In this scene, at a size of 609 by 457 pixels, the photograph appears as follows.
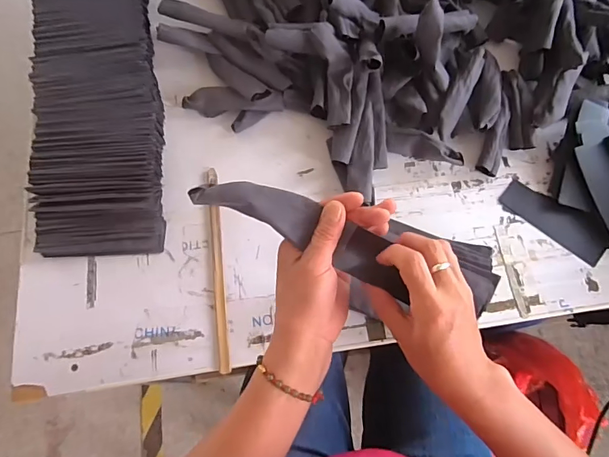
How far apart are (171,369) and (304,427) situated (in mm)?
180

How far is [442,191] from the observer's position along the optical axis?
59.8 cm

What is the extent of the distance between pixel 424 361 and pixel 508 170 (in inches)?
15.00

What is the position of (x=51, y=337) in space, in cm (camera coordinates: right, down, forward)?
(-30.5, 13.3, 54.1)

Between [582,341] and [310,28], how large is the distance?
1.219m

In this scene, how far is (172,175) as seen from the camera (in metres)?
0.614

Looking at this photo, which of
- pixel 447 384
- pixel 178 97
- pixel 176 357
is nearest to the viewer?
pixel 447 384

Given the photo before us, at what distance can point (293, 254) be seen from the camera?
14.67 inches

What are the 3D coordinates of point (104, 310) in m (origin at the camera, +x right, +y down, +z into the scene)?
(-0.249, 0.102, 0.553)

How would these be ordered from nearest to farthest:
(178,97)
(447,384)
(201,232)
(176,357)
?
(447,384)
(176,357)
(201,232)
(178,97)

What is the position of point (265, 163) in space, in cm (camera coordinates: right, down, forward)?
(-5.5, -9.1, 61.6)

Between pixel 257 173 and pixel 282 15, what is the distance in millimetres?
237

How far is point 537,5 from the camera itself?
2.091 ft

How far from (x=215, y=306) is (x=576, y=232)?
49.1cm

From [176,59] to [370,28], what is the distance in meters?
0.309

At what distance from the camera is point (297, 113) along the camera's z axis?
63.5 cm

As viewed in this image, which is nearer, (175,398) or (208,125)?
(208,125)

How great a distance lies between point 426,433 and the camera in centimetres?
55.7

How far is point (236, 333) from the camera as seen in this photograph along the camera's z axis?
21.09 inches

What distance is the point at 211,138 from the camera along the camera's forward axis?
631 mm

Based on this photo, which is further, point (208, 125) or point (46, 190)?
point (208, 125)

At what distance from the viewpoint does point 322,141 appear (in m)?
0.621

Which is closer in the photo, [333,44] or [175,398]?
[333,44]
